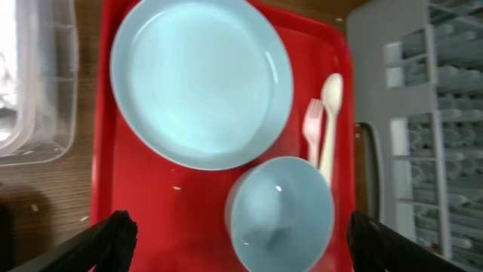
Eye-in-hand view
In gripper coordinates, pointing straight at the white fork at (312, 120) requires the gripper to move down.
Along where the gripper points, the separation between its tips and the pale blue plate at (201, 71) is 18.9cm.
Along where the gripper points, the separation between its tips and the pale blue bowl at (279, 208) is 14.9cm.
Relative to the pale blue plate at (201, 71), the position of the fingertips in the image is lower.
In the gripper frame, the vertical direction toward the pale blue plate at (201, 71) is up.
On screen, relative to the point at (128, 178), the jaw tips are lower.
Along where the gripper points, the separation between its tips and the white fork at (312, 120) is 21.4cm.
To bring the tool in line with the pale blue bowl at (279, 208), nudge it right.
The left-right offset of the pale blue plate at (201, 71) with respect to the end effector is 4.2cm to the left.
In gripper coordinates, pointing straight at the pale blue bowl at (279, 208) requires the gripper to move down.
